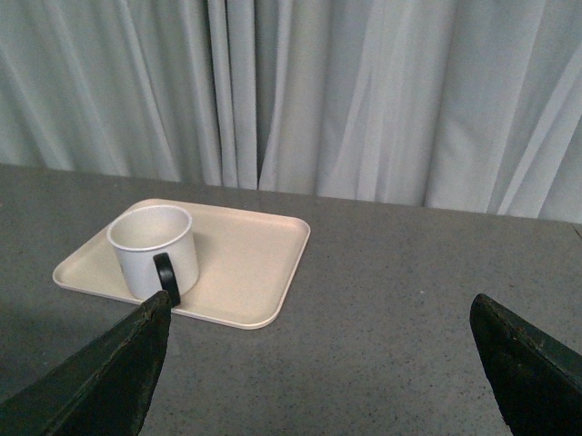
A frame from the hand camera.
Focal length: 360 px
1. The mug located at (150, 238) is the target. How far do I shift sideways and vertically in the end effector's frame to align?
Left 18.5 cm, then down 17.3 cm
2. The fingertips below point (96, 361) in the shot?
No
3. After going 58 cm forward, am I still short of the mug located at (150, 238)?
No
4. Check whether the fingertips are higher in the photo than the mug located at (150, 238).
No
